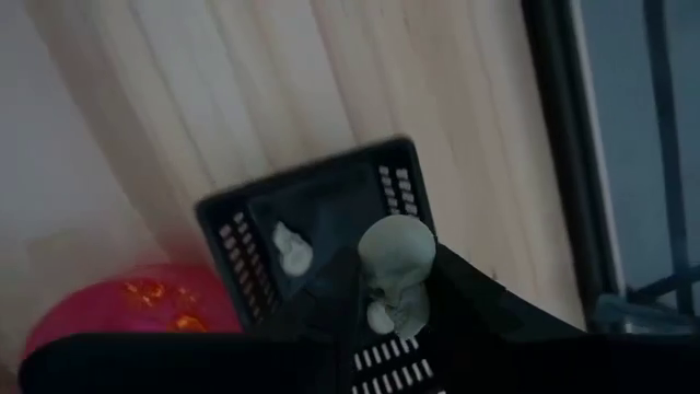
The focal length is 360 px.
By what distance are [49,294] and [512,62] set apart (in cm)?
32.9

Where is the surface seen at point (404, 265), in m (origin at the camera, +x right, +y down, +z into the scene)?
(0.014, 0.017, 0.094)

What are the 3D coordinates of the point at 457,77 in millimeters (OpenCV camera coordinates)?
(70, -80, 234)

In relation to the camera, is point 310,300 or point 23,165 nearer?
point 310,300

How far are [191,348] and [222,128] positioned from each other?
0.198m

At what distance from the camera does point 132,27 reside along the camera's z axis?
0.648 ft

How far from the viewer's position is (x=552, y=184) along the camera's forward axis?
0.856 feet

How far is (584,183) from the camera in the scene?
24.6cm

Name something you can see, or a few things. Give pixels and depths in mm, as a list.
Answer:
- cream skull (394, 268): 95 mm

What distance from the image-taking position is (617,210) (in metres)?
0.259

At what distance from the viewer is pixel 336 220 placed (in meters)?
0.236

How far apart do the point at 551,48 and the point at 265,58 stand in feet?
0.586

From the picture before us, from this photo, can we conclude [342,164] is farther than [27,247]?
No

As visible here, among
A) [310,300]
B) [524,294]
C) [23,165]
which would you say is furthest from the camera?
[524,294]

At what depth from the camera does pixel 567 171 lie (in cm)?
25.1

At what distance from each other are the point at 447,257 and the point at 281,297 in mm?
163

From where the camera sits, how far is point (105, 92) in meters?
0.202

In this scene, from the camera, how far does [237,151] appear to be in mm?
220
